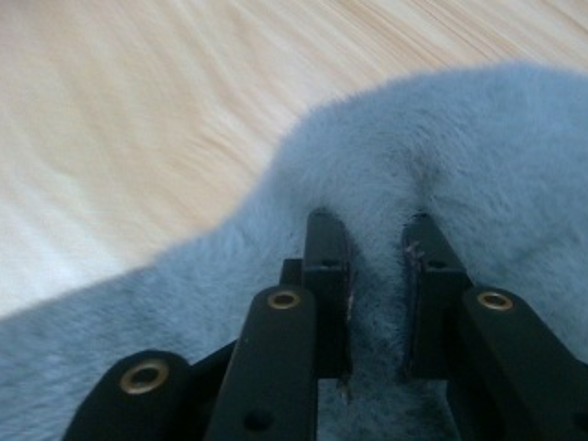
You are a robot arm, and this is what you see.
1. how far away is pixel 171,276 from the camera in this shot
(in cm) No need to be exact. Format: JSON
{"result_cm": 12}
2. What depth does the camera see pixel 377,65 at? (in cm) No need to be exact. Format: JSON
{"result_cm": 16}
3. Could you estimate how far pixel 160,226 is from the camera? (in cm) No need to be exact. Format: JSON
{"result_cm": 14}
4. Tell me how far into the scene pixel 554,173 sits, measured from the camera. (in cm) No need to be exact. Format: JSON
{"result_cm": 12}
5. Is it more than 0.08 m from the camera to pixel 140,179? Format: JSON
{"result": true}
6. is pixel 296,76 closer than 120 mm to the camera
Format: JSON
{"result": false}
